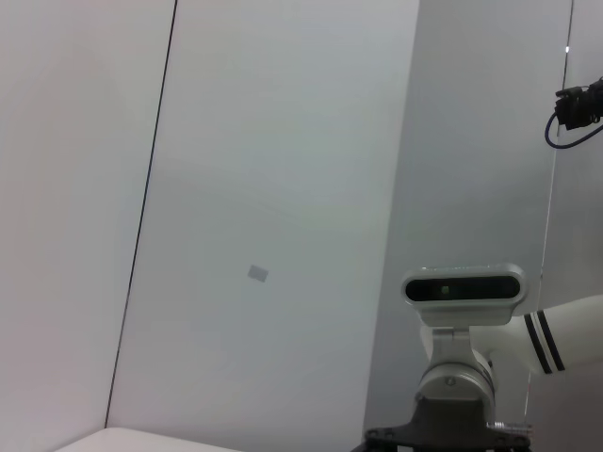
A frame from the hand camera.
Operator: depth from camera for the spot at pixel (122,188)
Robot: 86.3 cm.
Operator: What distance is the spot at pixel (578,280) from the camera at?
Robot: 109.1 cm.
Operator: 40 cm: is the spot at pixel (350,212) farther than that from the camera?
Robot: Yes.
